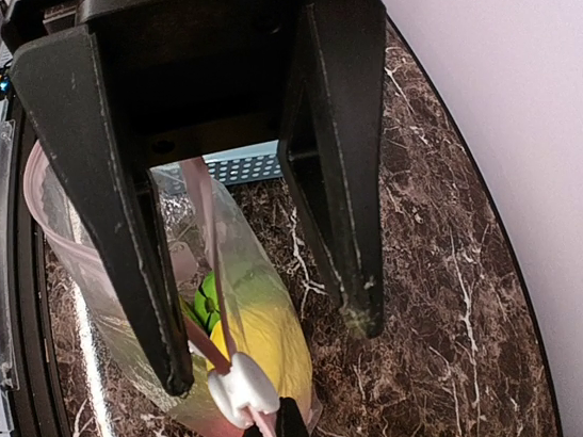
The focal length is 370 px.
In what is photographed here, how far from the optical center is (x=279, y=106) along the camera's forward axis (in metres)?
0.114

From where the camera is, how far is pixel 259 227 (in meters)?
0.475

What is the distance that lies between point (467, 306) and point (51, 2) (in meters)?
0.572

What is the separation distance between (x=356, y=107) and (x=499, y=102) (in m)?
0.627

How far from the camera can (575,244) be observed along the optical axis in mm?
457

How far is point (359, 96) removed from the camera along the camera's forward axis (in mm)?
71

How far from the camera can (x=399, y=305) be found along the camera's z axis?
1.560 feet

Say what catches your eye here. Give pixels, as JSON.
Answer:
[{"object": "zipper strip", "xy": [208, 209]}, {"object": "white slider", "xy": [242, 390]}]

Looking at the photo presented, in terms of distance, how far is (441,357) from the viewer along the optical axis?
0.458 m

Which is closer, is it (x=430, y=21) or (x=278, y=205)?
(x=278, y=205)

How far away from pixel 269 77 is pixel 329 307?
389 millimetres

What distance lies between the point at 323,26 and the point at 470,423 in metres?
0.553

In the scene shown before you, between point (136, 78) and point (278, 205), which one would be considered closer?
point (136, 78)

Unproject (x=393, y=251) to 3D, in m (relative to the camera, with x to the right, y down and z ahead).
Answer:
(0.146, 0.046, 0.506)

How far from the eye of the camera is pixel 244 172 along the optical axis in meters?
0.458

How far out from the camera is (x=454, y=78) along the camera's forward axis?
0.642 meters

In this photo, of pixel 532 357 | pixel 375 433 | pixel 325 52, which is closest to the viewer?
pixel 325 52

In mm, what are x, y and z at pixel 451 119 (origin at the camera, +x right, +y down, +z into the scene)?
(316, -194, 657)
